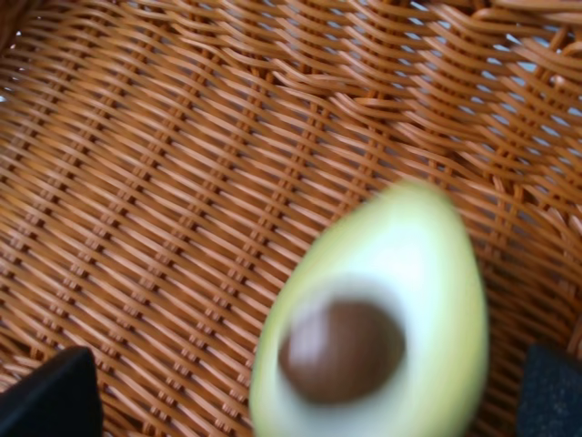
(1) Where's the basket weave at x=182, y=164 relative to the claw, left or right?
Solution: Left.
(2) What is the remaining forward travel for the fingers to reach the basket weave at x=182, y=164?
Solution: 9.3 centimeters.
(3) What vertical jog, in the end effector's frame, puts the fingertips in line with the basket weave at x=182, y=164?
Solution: Up: 1.8 centimeters.
